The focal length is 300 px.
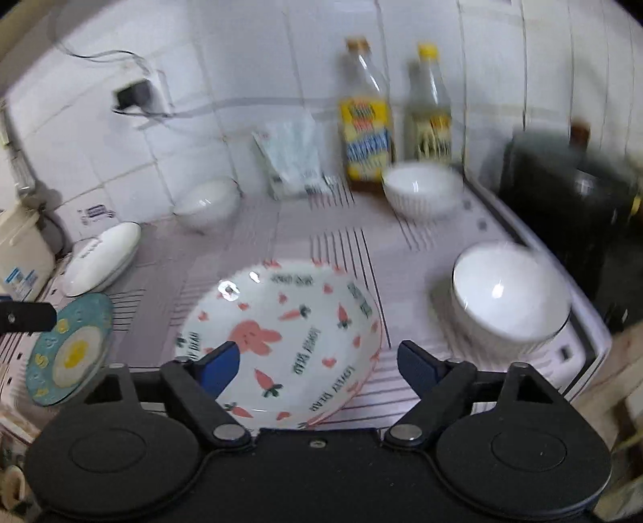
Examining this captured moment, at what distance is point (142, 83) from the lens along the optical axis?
0.368m

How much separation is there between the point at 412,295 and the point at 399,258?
64mm

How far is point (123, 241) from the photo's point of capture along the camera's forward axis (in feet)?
1.658

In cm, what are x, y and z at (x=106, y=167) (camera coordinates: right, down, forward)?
(-44.0, -23.2, 48.8)

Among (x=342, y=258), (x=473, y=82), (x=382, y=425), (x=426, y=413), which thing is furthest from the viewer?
(x=473, y=82)

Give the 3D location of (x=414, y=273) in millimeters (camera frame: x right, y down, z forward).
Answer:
(115, -4, 334)

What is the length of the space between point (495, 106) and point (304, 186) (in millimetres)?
418

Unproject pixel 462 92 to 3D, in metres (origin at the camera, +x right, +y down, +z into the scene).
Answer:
(0.274, -0.344, 0.428)

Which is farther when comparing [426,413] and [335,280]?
[335,280]

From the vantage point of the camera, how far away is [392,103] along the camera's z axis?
0.449m

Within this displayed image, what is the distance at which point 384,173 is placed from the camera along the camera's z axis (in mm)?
448

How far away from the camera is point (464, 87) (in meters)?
0.421

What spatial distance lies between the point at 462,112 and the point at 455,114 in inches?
0.59

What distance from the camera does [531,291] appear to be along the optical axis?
0.238 metres

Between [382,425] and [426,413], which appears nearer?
[426,413]

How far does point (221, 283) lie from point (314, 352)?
13.4 centimetres

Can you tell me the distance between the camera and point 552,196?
32.9 cm

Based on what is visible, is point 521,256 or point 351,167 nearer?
point 521,256

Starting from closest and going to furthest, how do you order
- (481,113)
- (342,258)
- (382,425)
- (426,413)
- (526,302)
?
(426,413) → (382,425) → (526,302) → (342,258) → (481,113)

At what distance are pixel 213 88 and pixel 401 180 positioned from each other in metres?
0.353

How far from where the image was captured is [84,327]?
1.178 feet

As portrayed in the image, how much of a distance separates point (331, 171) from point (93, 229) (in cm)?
58.4

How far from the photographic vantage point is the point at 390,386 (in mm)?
239
